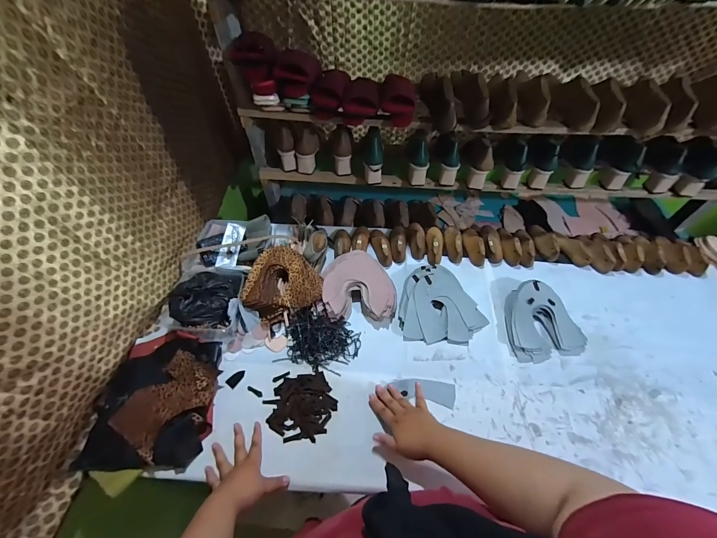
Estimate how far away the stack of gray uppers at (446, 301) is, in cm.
79.5
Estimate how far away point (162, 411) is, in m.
0.62
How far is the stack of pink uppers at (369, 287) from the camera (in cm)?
81.2
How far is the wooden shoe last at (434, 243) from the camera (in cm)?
91.5
